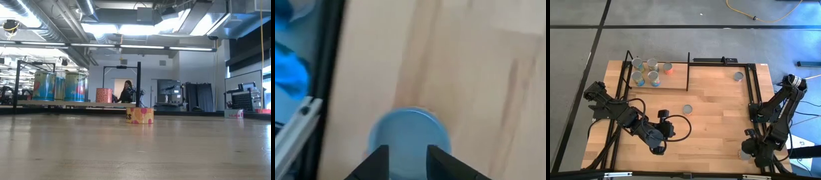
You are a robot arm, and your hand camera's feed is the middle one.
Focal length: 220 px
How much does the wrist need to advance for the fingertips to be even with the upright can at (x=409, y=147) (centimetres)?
Around 5.1 centimetres.
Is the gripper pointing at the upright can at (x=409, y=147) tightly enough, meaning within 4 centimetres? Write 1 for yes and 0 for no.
1
